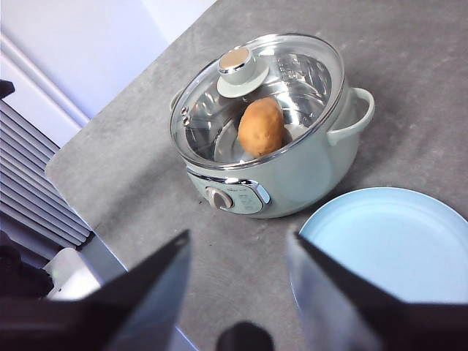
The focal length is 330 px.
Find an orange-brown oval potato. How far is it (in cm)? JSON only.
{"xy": [260, 131], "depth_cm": 43.7}
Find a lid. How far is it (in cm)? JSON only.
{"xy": [293, 69], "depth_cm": 47.4}
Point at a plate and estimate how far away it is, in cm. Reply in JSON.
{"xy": [395, 237], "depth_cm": 38.4}
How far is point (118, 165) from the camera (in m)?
0.685
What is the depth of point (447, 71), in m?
0.504
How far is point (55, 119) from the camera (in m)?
1.452
